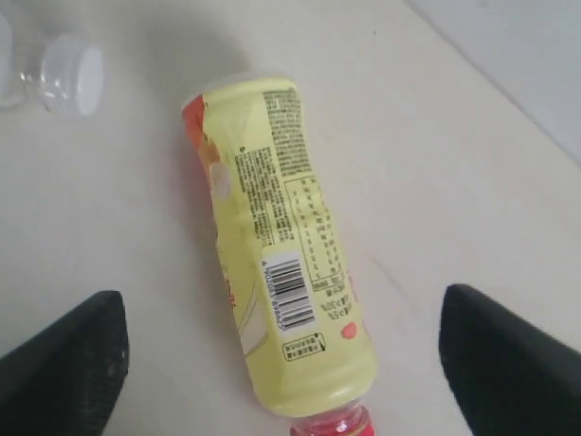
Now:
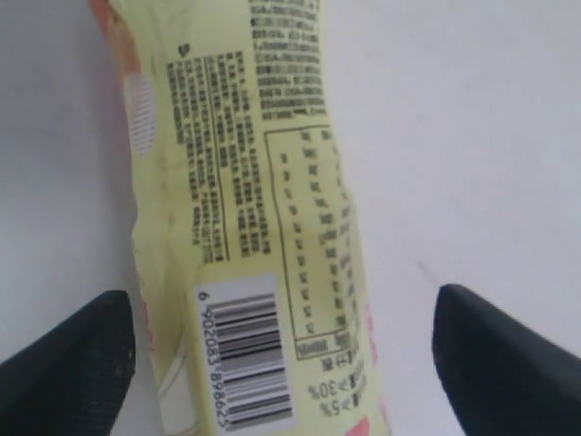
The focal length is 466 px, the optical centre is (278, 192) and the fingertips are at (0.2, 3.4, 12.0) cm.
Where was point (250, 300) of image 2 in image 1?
[287, 263]
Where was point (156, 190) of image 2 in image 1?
[232, 217]
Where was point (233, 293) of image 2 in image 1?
[278, 260]
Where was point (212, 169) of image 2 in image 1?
[261, 202]
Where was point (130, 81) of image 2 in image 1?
[212, 166]
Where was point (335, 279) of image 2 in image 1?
[327, 249]
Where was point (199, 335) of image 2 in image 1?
[264, 282]
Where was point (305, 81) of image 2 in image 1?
[299, 156]
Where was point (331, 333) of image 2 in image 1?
[328, 276]
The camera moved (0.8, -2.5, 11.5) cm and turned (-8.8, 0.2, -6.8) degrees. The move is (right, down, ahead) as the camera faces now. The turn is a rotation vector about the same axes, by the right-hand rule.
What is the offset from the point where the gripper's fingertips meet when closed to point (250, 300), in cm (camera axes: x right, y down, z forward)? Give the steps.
Match in image 1: (287, 263)
Lens distortion: small
With the camera's turn undone = (287, 263) rotated by (8.8, -0.2, 6.8) degrees = (281, 192)
Parallax in y = 192 - 300 = -108 px
Pixels from centre = 192 - 192 = 0 px
Depth = (focal length · move down - pixels from centre · move ahead) / parallax = (466 · (-2.5) - 0 · 11.5) / (-108) = (-1165 - 0) / (-108) = -1165 / (-108) = 10.8 cm
Right of the camera = (x - centre x) · depth / focal length = (250 - 278) · 10.8 / 466 = -0.6 cm
Down from the camera = (y - centre y) · depth / focal length = (300 - 192) · 10.8 / 466 = 2.5 cm
Offset = (right, down, depth) - fingertips = (-0.6, 2.5, 10.8) - (0.2, 3.4, 12.0) = (-0.8, -0.9, -1.2) cm
Between the fingers? maybe
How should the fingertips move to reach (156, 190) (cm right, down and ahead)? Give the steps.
Match in image 1: (232, 217)
Lens distortion: small
With the camera's turn undone = (232, 217) rotated by (8.8, -0.2, 6.8) degrees = (232, 140)
Parallax in x = 232 - 156 = 76 px
Pixels from centre = 232 - 278 = -46 px
Depth = (focal length · move right - pixels from centre · move ahead) / parallax = (466 · 0.8 - (-46) · 11.5) / 76 = (372.8 - (-529)) / 76 = 901.8 / 76 = 11.9 cm
Right of the camera = (x - centre x) · depth / focal length = (156 - 278) · 11.9 / 466 = -3.1 cm
Down from the camera = (y - centre y) · depth / focal length = (190 - 192) · 11.9 / 466 = -0.1 cm
Offset = (right, down, depth) - fingertips = (-3.1, -0.1, 11.9) - (0.2, 3.4, 12.0) = (-3.3, -3.5, -0.1) cm
Between the fingers? no
